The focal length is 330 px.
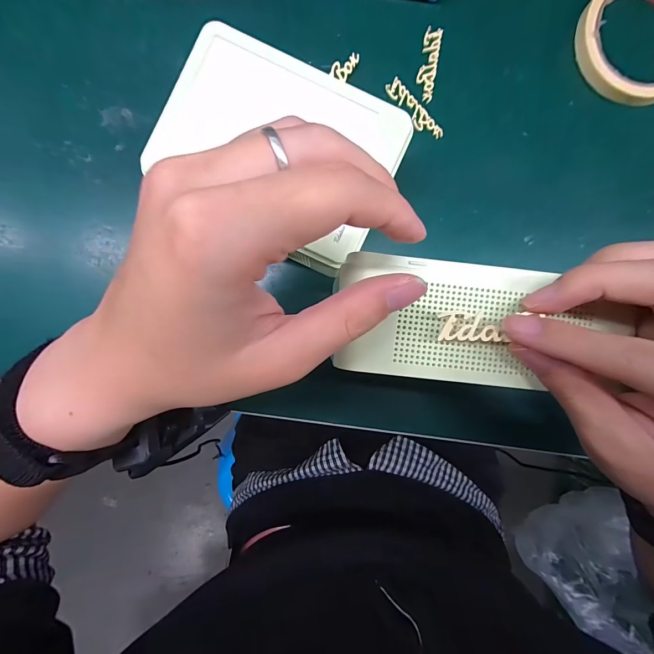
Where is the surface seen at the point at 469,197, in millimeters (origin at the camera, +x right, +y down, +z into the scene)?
(111, -101, 254)

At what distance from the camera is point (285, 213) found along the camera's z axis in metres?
0.079

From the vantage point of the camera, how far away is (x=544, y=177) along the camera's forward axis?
0.845ft

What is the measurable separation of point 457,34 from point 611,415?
28.5 centimetres

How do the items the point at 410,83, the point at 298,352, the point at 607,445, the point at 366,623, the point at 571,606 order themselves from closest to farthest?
the point at 298,352, the point at 607,445, the point at 366,623, the point at 410,83, the point at 571,606

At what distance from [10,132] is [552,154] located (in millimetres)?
895

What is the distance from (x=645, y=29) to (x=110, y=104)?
0.431 metres

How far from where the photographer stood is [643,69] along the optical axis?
0.889 feet

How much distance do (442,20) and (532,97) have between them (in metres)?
0.091

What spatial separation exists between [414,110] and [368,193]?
0.213 m

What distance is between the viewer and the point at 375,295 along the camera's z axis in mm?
108

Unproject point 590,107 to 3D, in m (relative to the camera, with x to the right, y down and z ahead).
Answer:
(0.206, -0.172, 0.255)

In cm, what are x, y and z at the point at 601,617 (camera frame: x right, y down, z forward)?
(47.0, 49.7, 55.9)

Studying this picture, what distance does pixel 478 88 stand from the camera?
0.827ft

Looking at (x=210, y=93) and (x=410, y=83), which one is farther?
(x=410, y=83)

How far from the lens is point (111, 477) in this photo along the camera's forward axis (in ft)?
2.455

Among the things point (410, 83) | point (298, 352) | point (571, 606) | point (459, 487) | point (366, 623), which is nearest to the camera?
point (298, 352)

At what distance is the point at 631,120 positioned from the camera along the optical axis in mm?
258

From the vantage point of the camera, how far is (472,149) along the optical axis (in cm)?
25.4

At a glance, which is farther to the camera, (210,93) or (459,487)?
(459,487)

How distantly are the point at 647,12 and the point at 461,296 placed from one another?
33.6 centimetres

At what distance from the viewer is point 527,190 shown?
256 millimetres

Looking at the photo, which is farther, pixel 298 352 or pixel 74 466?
pixel 74 466
